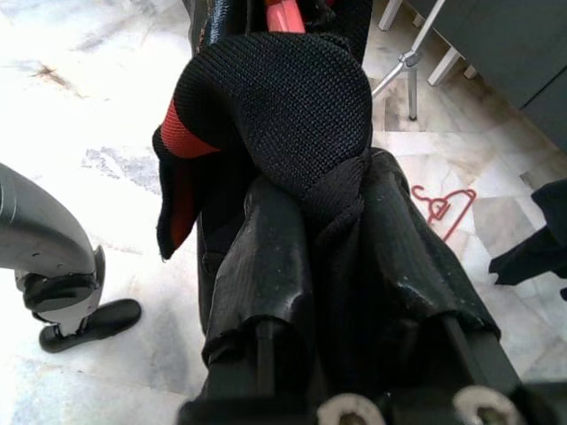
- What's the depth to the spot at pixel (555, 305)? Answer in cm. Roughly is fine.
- 100 cm
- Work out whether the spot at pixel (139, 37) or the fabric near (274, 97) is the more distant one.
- The spot at pixel (139, 37)
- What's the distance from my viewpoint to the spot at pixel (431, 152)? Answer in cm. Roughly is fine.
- 121 cm
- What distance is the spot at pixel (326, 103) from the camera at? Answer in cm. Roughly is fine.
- 7 cm
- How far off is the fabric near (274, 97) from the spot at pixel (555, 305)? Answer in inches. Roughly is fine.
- 49 in
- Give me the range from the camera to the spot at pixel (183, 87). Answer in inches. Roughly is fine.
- 3 in
